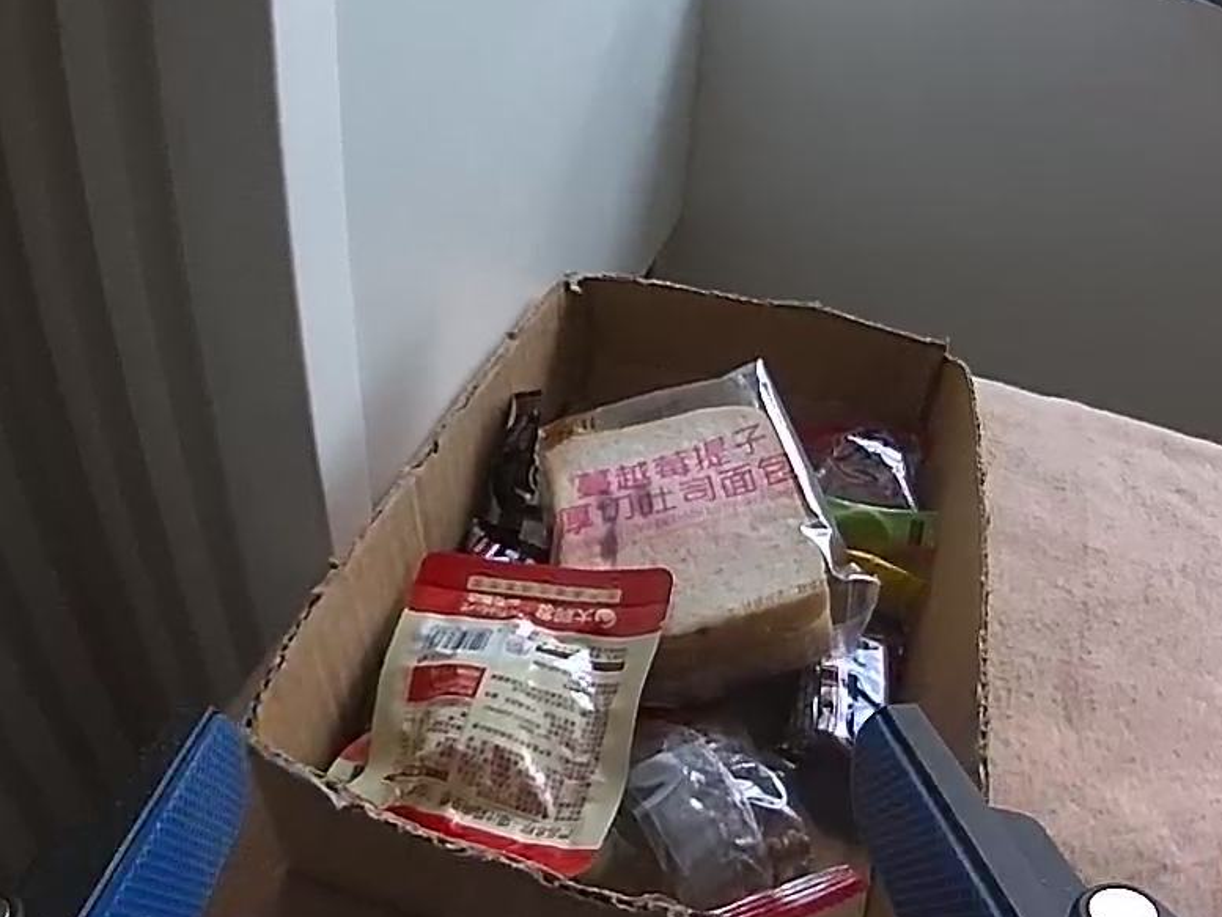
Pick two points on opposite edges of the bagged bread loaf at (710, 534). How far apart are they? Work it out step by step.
Physical size ≈ 6.8 cm
Edge pixels: (600, 567), (820, 502)
Apparent size = √((820 - 600)² + (567 - 502)²) = 229 px
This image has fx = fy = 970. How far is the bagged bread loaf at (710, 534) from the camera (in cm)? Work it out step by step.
Depth = focal length × physical size / apparent size = 970 × 6.8 / 229 = 28.8 cm
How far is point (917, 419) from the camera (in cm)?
37.6
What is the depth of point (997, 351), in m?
0.874
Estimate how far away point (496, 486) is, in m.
0.342
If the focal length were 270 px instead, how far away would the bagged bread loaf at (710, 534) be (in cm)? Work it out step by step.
Depth = focal length × physical size / apparent size = 270 × 6.8 / 229 = 8.0 cm
